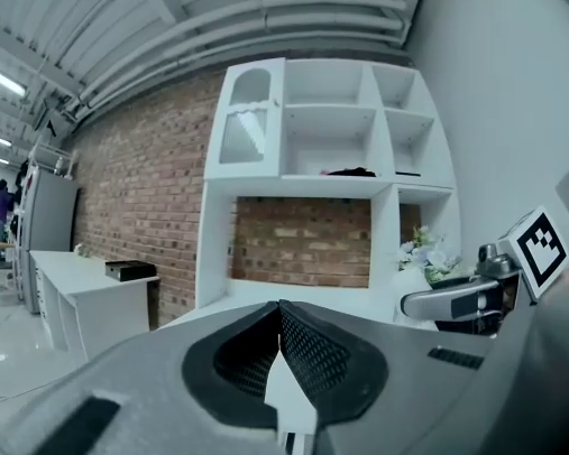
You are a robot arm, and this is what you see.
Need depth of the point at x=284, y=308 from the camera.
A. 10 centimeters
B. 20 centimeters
A
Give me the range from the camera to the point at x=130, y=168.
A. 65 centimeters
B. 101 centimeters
B
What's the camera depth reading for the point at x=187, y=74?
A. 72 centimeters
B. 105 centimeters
B
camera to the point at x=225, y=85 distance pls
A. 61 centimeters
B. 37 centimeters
A
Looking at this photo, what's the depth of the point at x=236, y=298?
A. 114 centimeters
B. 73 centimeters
B
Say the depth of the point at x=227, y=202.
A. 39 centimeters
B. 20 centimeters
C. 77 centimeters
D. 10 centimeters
C
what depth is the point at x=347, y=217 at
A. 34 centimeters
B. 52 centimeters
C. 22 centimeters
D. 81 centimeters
D
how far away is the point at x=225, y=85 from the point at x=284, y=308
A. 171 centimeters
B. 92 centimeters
B
